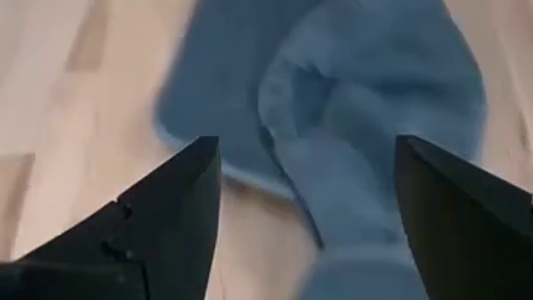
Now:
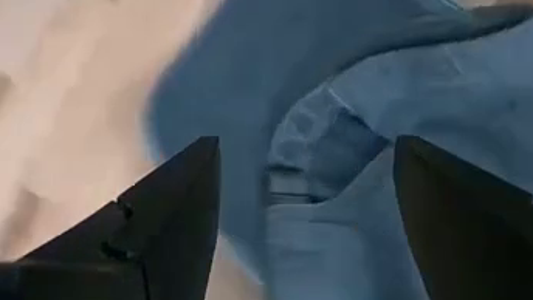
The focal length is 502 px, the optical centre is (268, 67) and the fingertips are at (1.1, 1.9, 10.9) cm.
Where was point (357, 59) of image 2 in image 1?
[294, 24]
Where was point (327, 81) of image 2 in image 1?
[281, 49]
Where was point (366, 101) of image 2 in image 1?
[313, 54]
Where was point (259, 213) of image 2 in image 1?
[266, 155]
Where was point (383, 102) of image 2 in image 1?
[324, 50]
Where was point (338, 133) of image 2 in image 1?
[303, 88]
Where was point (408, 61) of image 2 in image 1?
[328, 10]
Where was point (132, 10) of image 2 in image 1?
[115, 70]
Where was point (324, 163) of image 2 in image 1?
[300, 110]
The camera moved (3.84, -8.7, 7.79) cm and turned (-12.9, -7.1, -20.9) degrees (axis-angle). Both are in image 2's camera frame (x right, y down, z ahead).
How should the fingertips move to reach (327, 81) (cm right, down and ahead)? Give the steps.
Same point in image 1: (281, 49)
Lens distortion: small
Without the rotation = (281, 49) rotated by (12.9, 7.1, 20.9) degrees = (371, -48)
Parallax in y = -48 - 81 = -129 px
Pixels from centre = -48 - 67 = -115 px
Depth = (focal length * move down - pixels from centre * move ahead) / parallax = (502 * (-8.7) - (-115) * 7.79) / (-129) = (-4367.4 - (-895.85)) / (-129) = -3471.55 / (-129) = 26.9 cm
Right of the camera = (x - centre x) * depth / focal length = (327 - 268) * 26.9 / 502 = 3.2 cm
Down from the camera = (y - centre y) * depth / focal length = (81 - 67) * 26.9 / 502 = 0.8 cm
From the fingertips = (right, down, depth) - fingertips = (3.2, 0.8, 26.9) - (1.1, 1.9, 10.9) = (2.1, -1.1, 16.0) cm
Would the fingertips close on that exact spot? no
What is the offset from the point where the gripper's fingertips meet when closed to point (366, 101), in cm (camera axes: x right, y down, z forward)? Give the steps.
Same point in image 1: (313, 54)
Lens distortion: small
Without the rotation = (313, 54) rotated by (12.9, 7.1, 20.9) degrees = (401, -31)
Parallax in y = -31 - 101 = -132 px
Pixels from centre = -31 - 67 = -98 px
Depth = (focal length * move down - pixels from centre * move ahead) / parallax = (502 * (-8.7) - (-98) * 7.79) / (-132) = (-4367.4 - (-763.42)) / (-132) = -3603.98 / (-132) = 27.3 cm
Right of the camera = (x - centre x) * depth / focal length = (366 - 268) * 27.3 / 502 = 5.3 cm
Down from the camera = (y - centre y) * depth / focal length = (101 - 67) * 27.3 / 502 = 1.8 cm
From the fingertips = (right, down, depth) - fingertips = (5.3, 1.8, 27.3) - (1.1, 1.9, 10.9) = (4.2, -0.1, 16.4) cm
Would the fingertips close on that exact spot? no
